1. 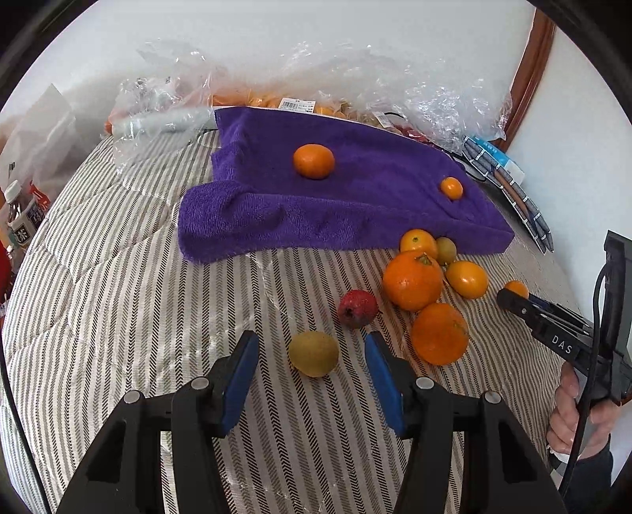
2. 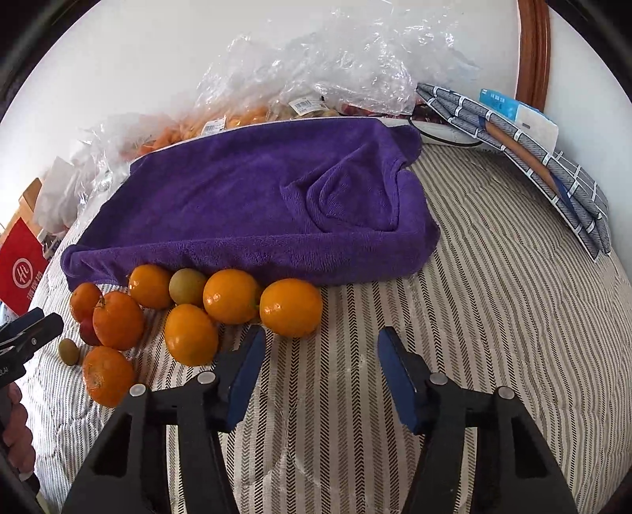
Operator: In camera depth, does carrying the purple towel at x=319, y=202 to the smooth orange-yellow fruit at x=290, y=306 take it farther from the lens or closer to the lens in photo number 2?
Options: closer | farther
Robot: closer
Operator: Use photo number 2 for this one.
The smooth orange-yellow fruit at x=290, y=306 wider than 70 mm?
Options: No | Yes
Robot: No
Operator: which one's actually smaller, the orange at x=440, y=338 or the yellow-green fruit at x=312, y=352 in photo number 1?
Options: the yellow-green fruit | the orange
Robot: the yellow-green fruit
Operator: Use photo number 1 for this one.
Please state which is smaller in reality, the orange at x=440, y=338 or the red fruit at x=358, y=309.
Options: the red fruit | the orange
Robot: the red fruit
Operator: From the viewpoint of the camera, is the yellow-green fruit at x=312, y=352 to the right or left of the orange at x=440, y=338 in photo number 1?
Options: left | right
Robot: left
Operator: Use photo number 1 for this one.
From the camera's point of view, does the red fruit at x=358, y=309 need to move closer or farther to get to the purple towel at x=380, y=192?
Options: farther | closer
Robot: farther
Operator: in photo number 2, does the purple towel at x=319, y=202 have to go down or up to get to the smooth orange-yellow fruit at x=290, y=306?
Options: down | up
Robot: down
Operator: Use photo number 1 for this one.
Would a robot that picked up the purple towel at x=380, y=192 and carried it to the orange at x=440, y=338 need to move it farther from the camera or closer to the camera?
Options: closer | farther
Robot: closer
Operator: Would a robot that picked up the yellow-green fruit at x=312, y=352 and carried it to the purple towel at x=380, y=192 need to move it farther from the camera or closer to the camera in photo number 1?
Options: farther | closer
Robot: farther
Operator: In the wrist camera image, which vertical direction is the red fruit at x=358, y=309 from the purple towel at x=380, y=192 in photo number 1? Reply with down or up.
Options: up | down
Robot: down
